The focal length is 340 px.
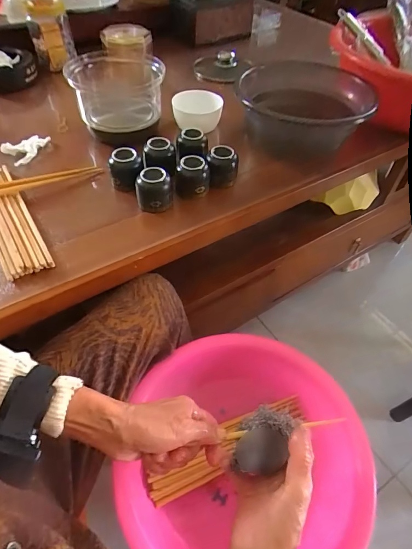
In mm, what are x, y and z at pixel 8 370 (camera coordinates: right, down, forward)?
(-167, 81, 289)

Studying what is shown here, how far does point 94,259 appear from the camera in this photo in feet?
1.46

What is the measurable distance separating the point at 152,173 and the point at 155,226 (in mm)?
76

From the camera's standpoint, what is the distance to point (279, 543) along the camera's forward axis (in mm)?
277

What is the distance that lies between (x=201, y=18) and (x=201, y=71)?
16.5 centimetres

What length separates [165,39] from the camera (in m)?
0.94

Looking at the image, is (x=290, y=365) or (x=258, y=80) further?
(x=258, y=80)

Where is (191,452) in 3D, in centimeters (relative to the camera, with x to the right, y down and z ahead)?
(-1.5, 18.0, 34.5)

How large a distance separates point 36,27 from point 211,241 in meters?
0.68

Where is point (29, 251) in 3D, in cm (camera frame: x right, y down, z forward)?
(-22.1, -2.9, 42.8)

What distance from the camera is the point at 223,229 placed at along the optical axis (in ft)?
1.68

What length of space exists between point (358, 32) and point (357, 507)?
0.86 meters

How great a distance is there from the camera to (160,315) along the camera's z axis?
17.78 inches

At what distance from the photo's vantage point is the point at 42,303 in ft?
1.36

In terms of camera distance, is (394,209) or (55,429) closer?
(55,429)

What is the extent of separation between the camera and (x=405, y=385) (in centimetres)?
86.5

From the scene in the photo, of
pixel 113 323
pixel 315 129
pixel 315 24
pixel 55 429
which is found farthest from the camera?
pixel 315 24

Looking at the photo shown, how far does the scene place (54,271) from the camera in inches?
16.95

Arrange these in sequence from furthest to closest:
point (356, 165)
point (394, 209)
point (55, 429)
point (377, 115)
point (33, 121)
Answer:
point (394, 209) > point (33, 121) > point (377, 115) > point (356, 165) > point (55, 429)

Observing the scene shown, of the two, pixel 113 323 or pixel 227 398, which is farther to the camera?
pixel 227 398

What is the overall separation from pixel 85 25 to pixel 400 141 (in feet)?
2.63

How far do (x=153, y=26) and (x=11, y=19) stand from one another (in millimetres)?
354

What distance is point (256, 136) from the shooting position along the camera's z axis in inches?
23.66
